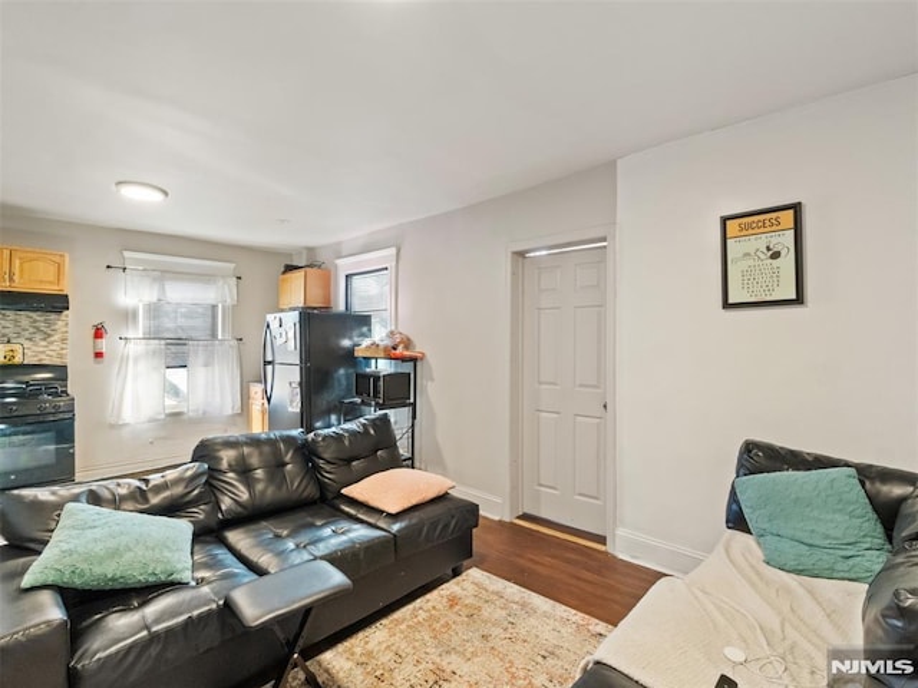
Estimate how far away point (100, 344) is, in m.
4.594
